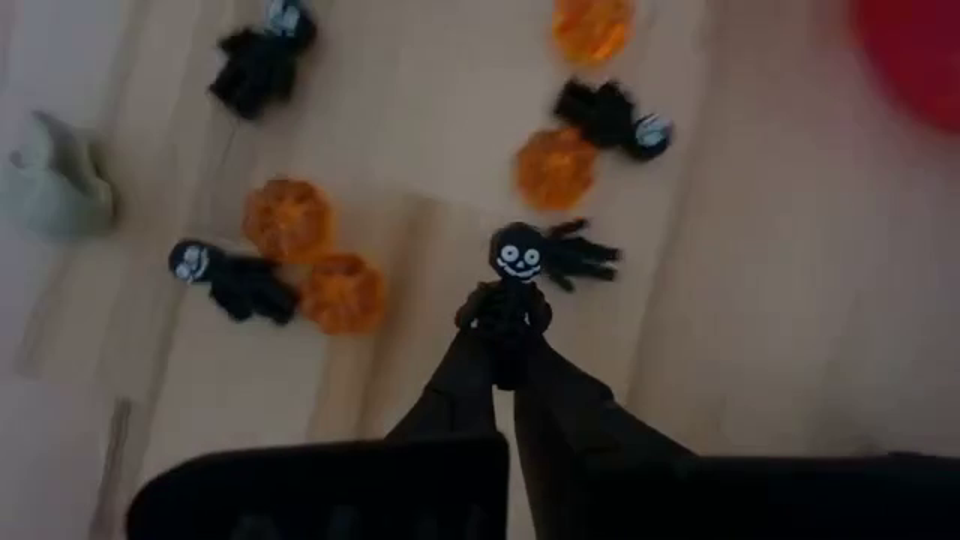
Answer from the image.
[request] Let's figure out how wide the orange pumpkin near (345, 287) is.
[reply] Best guess: 2.3cm.
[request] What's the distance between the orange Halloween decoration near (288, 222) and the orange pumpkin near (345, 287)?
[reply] Around 2.4cm, point to point.
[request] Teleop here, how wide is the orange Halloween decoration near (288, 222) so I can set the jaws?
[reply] 2.4cm
